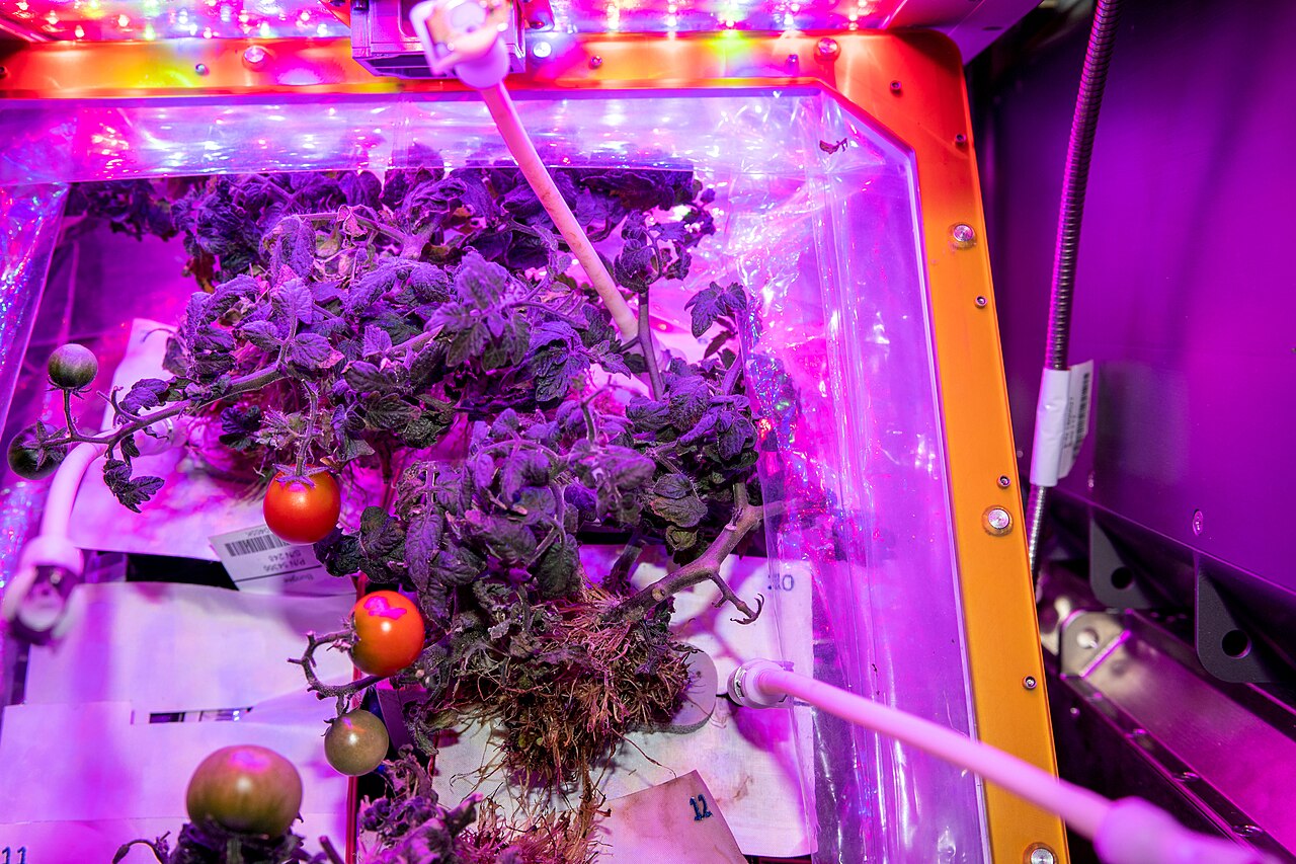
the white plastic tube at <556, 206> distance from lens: 519 mm
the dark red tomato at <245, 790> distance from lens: 398 mm
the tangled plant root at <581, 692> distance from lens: 537 mm
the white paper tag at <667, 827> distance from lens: 568 mm
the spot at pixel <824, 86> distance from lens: 615 mm
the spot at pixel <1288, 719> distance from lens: 608 mm
